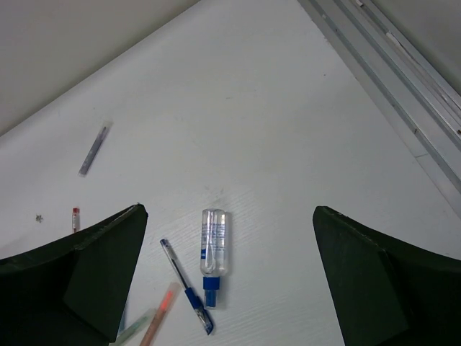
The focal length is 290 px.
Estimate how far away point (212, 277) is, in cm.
37.4
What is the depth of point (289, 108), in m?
0.43
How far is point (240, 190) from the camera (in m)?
0.42
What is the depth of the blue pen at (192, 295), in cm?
40.7
